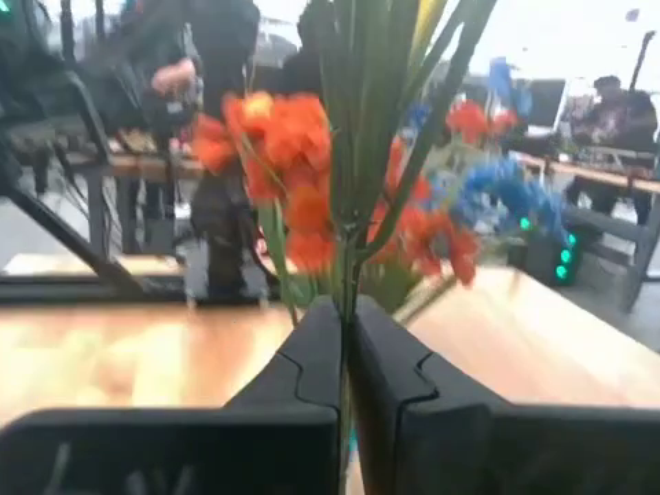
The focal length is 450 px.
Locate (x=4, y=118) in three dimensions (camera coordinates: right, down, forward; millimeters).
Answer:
(-188, -74, 242)

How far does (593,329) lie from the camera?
741 millimetres

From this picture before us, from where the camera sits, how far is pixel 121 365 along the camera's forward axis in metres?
0.481

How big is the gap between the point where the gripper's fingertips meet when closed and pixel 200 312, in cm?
54.1

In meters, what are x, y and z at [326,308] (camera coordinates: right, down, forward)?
(-0.001, 0.013, 0.096)

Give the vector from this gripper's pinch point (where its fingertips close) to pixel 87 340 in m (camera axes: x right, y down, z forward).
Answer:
(-0.295, 0.094, 0.408)

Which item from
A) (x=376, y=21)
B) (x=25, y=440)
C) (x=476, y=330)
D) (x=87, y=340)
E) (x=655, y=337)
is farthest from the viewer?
(x=655, y=337)

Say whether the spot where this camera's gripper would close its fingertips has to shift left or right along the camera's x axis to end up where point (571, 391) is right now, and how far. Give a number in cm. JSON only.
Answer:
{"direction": "right", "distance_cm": 28.8}

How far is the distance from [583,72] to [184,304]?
3.753 m

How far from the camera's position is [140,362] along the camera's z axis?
0.492 m

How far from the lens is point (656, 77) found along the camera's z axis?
3.321 m

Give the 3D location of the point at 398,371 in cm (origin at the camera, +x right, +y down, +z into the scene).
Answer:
(1.0, 1.9, 7.0)

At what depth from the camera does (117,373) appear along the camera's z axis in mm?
468

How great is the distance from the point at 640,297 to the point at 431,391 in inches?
142.34

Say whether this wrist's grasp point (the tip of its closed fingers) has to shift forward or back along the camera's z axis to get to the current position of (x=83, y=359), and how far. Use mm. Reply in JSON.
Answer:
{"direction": "forward", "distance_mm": 373}

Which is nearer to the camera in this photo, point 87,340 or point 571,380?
point 87,340

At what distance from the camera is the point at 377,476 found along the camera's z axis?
0.244ft

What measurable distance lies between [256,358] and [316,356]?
1.569 feet

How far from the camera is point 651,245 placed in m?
2.846

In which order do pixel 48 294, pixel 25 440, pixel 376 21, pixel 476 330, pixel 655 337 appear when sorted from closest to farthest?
1. pixel 25 440
2. pixel 376 21
3. pixel 48 294
4. pixel 476 330
5. pixel 655 337

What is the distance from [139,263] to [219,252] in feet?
0.591

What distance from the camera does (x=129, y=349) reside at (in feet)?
1.677

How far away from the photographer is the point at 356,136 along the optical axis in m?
0.098

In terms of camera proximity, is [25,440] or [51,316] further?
[51,316]

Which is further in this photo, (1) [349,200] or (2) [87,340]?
(2) [87,340]

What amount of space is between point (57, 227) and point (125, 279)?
11.2 cm

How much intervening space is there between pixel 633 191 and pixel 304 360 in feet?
11.440
